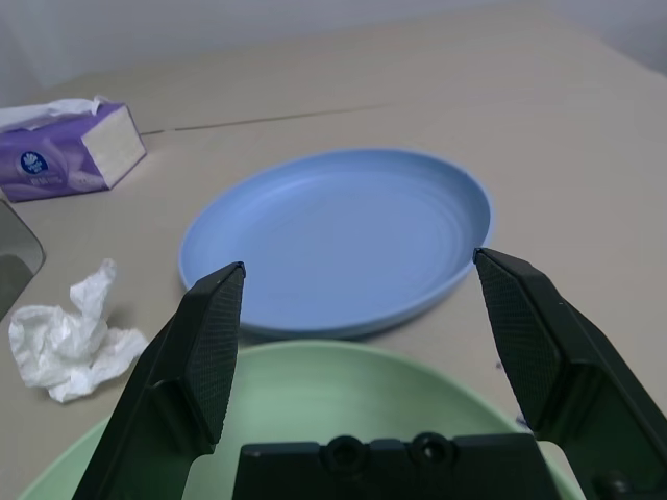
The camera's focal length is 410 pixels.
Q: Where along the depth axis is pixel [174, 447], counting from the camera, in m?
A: 0.083 m.
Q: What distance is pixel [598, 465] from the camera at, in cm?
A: Roughly 7.5 cm from the viewpoint.
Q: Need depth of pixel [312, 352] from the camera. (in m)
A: Around 0.188 m.
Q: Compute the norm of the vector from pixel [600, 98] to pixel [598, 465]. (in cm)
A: Estimated: 46.0 cm.
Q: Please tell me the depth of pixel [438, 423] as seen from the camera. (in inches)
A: I'd estimate 6.3 in.
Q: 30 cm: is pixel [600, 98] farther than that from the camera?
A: yes
